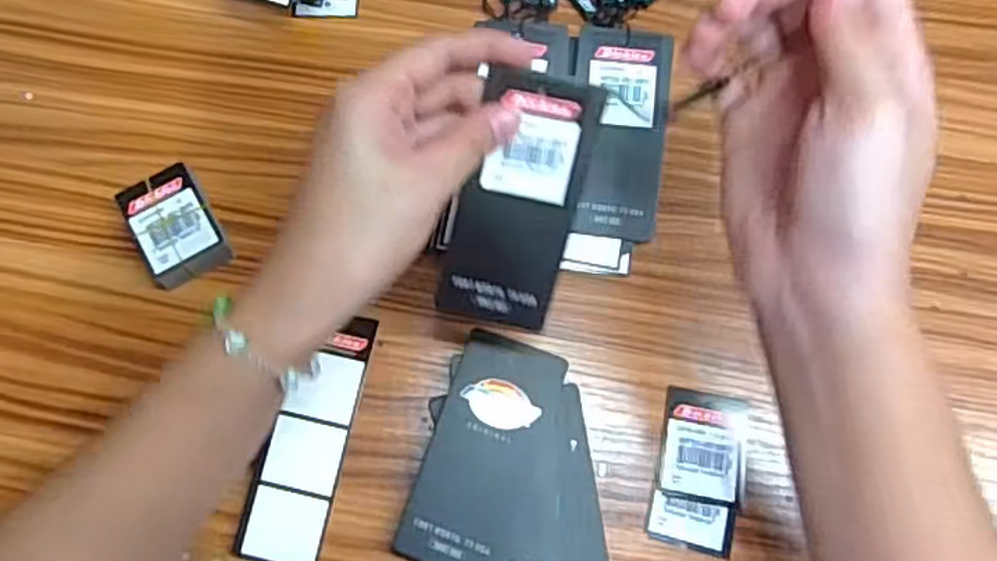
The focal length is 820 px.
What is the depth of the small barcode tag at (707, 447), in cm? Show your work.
Opposite edges: (714, 395), (699, 502)
Physical size ~ 5.2 cm
Apparent size = sqrt((714 - 699)**2 + (502 - 395)**2) = 108 px
Distance from the camera = focal length * physical size / apparent size = 820 * 5.2 / 108 = 39.5 cm
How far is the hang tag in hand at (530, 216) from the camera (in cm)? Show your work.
Opposite edges: (546, 77), (485, 326)
Physical size ~ 10.7 cm
Apparent size = sqrt((546 - 485)**2 + (326 - 77)**2) = 256 px
Distance from the camera = focal length * physical size / apparent size = 820 * 10.7 / 256 = 34.3 cm
